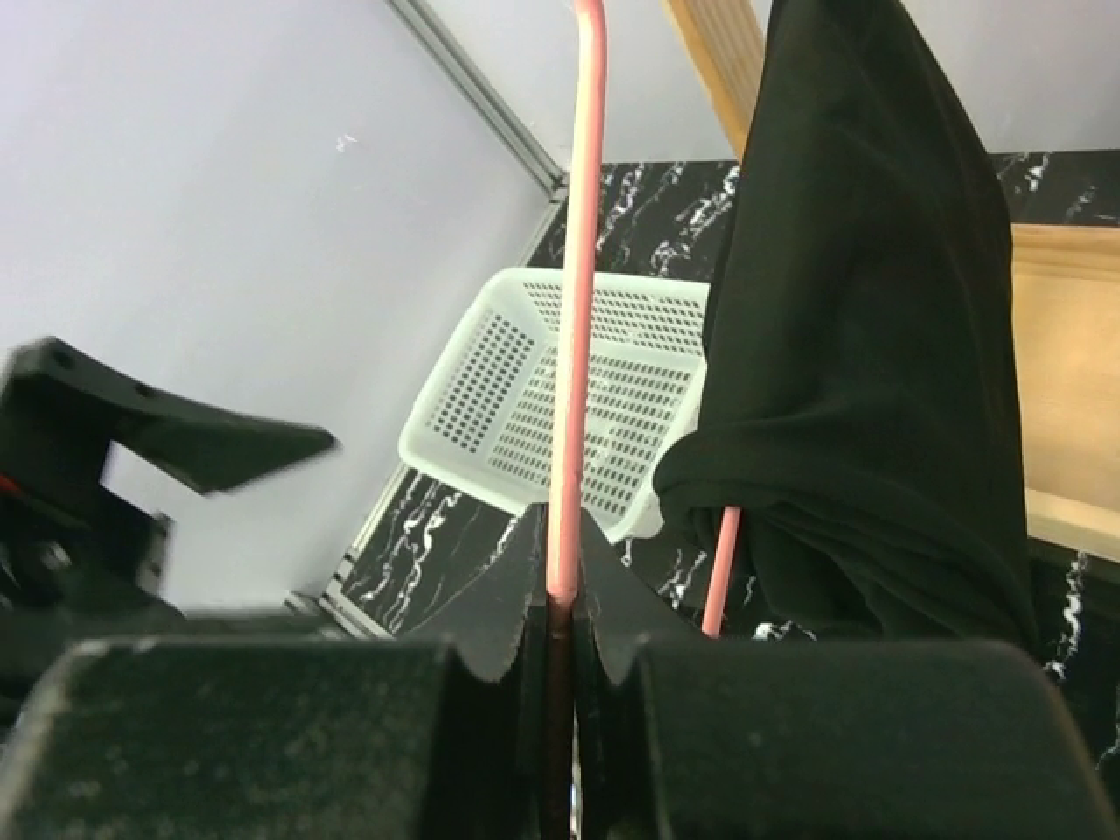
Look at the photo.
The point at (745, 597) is 0.000 m above the table.
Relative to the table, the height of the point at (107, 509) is 0.461 m.
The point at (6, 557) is 0.488 m above the table.
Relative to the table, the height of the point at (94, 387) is 0.488 m.
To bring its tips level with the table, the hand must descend 0.460 m.
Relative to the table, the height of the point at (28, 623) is 0.475 m.
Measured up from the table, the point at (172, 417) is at 0.457 m.
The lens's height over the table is 0.574 m.
